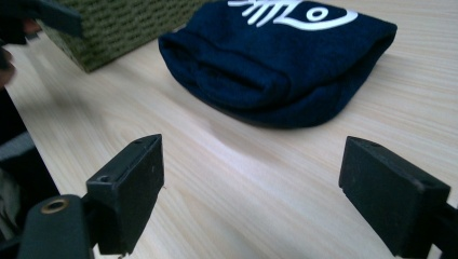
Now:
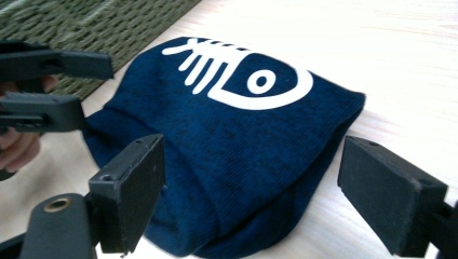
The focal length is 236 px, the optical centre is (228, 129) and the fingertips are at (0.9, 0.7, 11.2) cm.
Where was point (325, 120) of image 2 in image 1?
[370, 30]
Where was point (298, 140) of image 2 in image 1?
[350, 42]
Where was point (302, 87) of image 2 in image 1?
[351, 15]
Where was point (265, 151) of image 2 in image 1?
[323, 50]
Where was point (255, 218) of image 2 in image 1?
[315, 89]
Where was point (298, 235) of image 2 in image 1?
[341, 120]
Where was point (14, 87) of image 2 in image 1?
out of view
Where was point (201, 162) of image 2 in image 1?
[271, 54]
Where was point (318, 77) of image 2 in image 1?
[361, 13]
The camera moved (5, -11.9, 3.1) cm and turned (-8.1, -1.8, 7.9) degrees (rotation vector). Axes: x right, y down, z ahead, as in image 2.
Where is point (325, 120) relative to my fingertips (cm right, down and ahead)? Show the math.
Same point in image 1: (370, 30)
Lens distortion: small
Without the rotation = (370, 30) rotated by (8.1, 1.8, -7.9) degrees = (373, -36)
Parallax in y = -36 - 120 = -156 px
Pixels from centre = -36 - 129 = -165 px
Depth = (focal length × move down - pixels from centre × move ahead) / parallax = (236 × (-11.9) - (-165) × 3.1) / (-156) = (-2808.4 - (-511.5)) / (-156) = -2296.9 / (-156) = 14.7 cm
Right of the camera = (x - centre x) × depth / focal length = (325 - 228) × 14.7 / 236 = 6.0 cm
Down from the camera = (y - centre y) × depth / focal length = (120 - 129) × 14.7 / 236 = -0.6 cm
From the fingertips = (right, down, depth) - fingertips = (6.0, -0.6, 14.7) - (0.9, 0.7, 11.2) = (5.1, -1.3, 3.5) cm
Between the fingers? no
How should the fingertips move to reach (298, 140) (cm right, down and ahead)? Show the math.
Same point in image 1: (350, 42)
Lens distortion: small
Without the rotation = (350, 42) rotated by (8.1, 1.8, -7.9) degrees = (352, -19)
Parallax in y = -19 - 140 = -159 px
Pixels from centre = -19 - 129 = -148 px
Depth = (focal length × move down - pixels from centre × move ahead) / parallax = (236 × (-11.9) - (-148) × 3.1) / (-159) = (-2808.4 - (-458.8)) / (-159) = -2349.6 / (-159) = 14.8 cm
Right of the camera = (x - centre x) × depth / focal length = (298 - 228) × 14.8 / 236 = 4.4 cm
Down from the camera = (y - centre y) × depth / focal length = (140 - 129) × 14.8 / 236 = 0.7 cm
From the fingertips = (right, down, depth) - fingertips = (4.4, 0.7, 14.8) - (0.9, 0.7, 11.2) = (3.5, 0.0, 3.6) cm
Between the fingers? no
